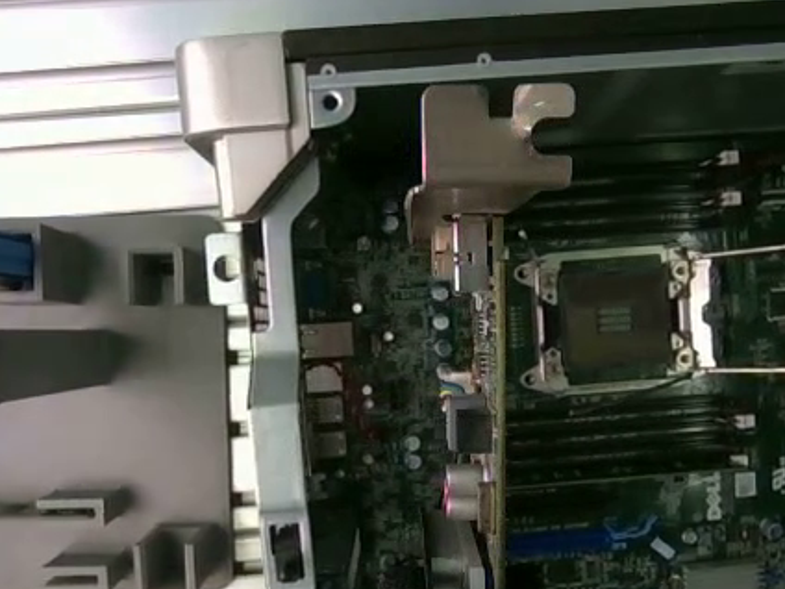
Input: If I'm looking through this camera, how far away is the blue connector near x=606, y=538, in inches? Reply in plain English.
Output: 15.4 inches from the camera.
